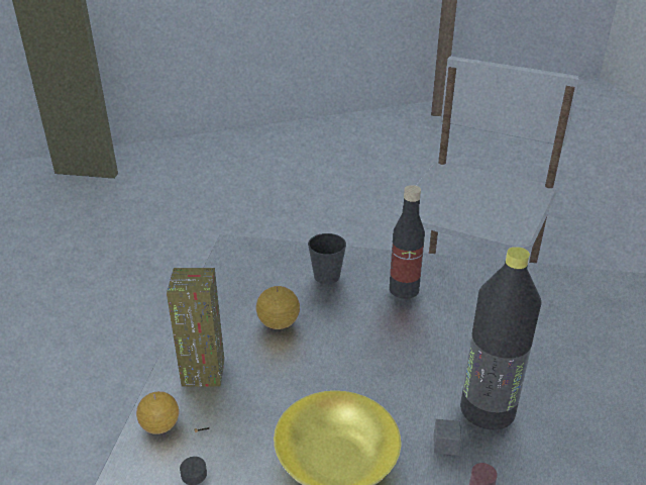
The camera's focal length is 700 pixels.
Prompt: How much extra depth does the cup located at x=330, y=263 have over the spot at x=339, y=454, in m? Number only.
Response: 0.314

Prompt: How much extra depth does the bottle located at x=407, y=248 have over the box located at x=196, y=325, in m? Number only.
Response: 0.207

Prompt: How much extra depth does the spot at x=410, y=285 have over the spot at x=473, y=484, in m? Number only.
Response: 0.393

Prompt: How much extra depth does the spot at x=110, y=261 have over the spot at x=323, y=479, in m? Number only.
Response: 1.803

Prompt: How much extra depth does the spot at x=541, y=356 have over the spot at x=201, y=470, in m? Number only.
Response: 0.228

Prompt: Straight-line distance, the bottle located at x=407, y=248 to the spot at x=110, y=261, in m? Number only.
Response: 1.834

